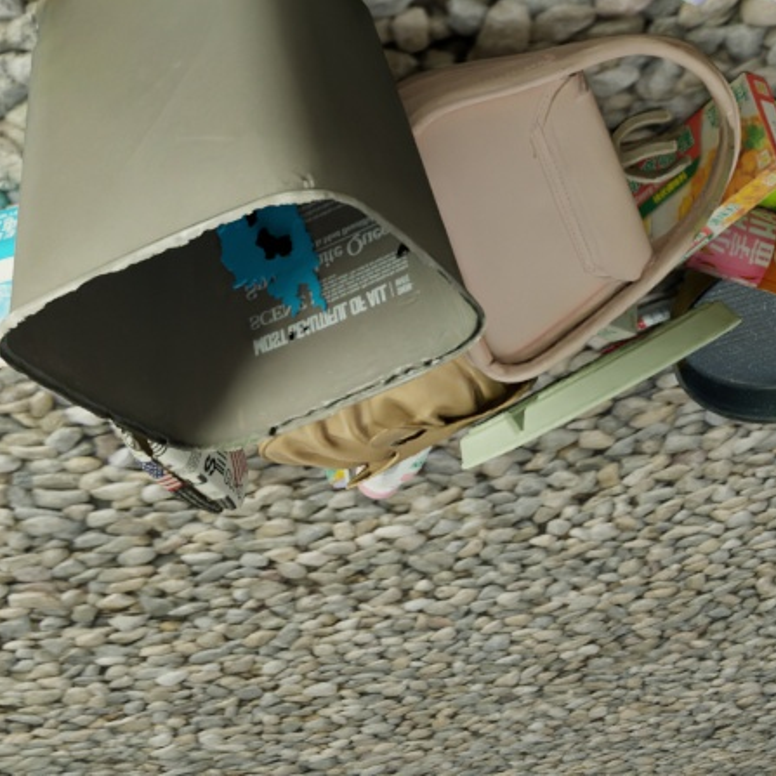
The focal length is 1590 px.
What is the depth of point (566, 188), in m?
0.956
